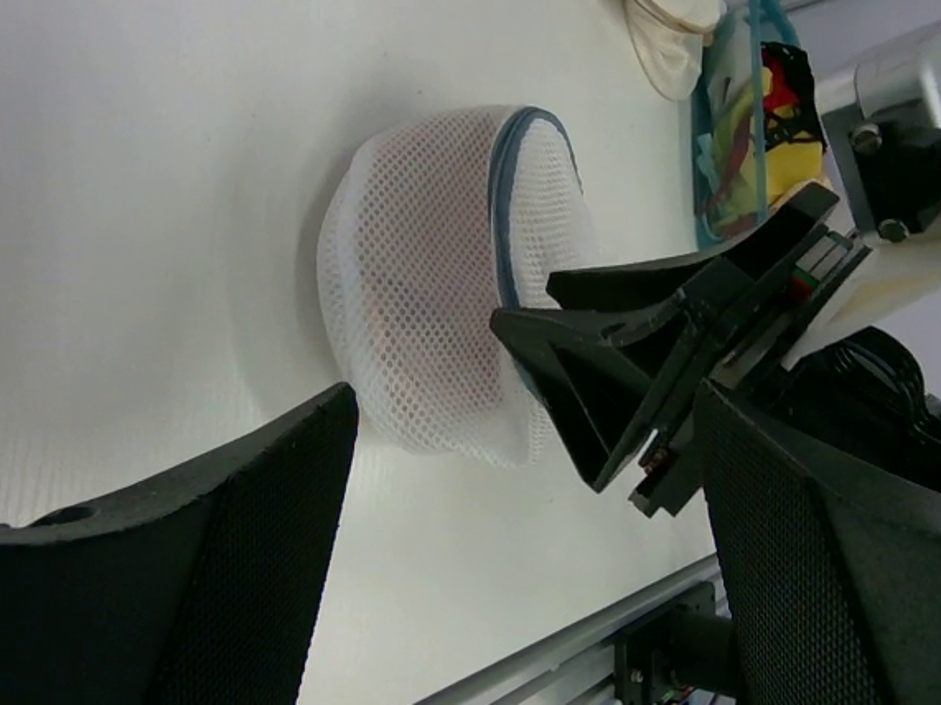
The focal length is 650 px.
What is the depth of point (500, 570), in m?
0.411
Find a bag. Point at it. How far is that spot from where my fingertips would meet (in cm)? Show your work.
Where the fingertips would meet: pixel (519, 393), depth ≈ 14.9 cm
Bag: pixel (427, 302), depth ≈ 28.9 cm
Forward = object depth − fingertip depth = 28.9 − 14.9 = 14.0 cm
Right of the fingertips ≈ -4.3 cm
Down from the fingertips ≈ -2.3 cm
Straight-line distance = √(forward² + right² + down²) = √(14.0² + (-4.3)² + (-2.3)²) = 14.8 cm
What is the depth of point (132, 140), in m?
0.249
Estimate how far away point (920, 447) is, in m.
0.176
